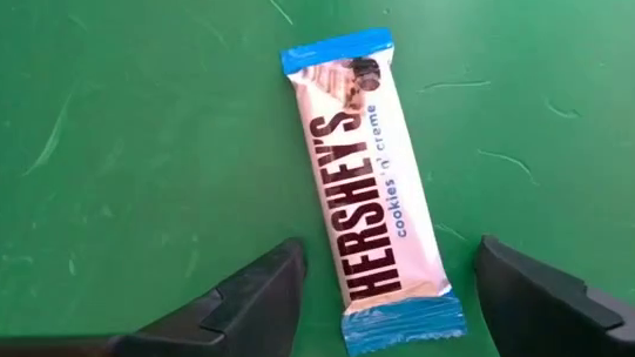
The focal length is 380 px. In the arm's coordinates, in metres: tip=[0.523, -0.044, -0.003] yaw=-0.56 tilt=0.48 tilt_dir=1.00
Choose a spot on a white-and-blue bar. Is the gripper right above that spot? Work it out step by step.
White-and-blue bar: at (370, 189)
Going straight down, the gripper lands at: (393, 254)
Error right in the image ≈ -0.007 m
Error up in the image ≈ 0.017 m
Image right, in the arm's axes = (cos(yaw), sin(yaw)) = (cos(-0.56), sin(-0.56)) = (0.847, -0.531)
Image up, in the arm's axes = (-sin(yaw), cos(yaw)) = (0.531, 0.847)
Move = error right · image right + error up · image up = -0.007 · (0.847, -0.531) + 0.017 · (0.531, 0.847) = (0.003, 0.018) m
Target = tip + move = (0.523, -0.044) + (0.003, 0.018) = (0.526, -0.026) m
Distance to move = √(0.003² + 0.018²) = 0.018 m
Lined up (within 0.02 m)? 0.018 < 0.02, so yes
